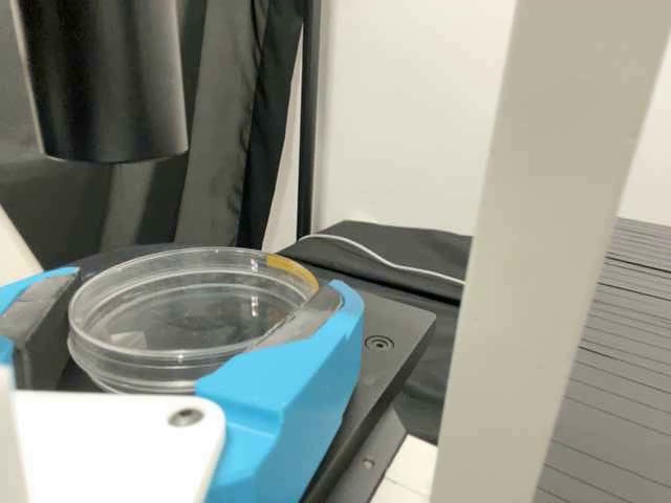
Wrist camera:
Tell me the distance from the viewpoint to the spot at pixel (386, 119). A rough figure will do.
approx. 0.92 metres
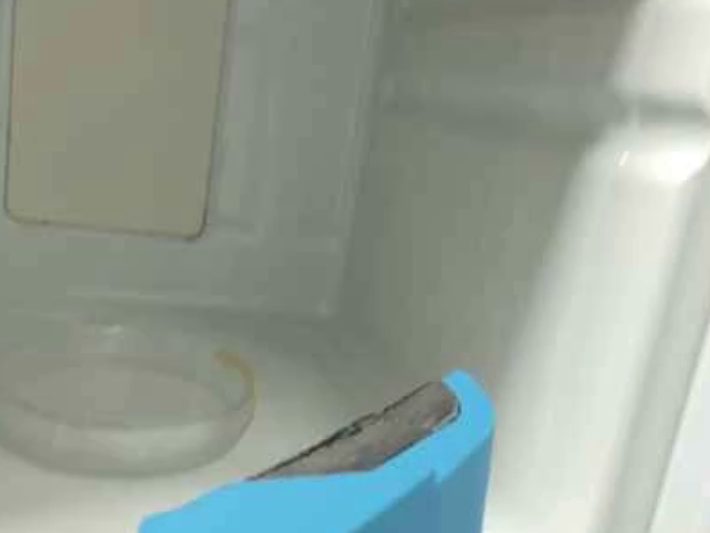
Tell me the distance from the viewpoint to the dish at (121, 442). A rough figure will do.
approx. 0.27 metres
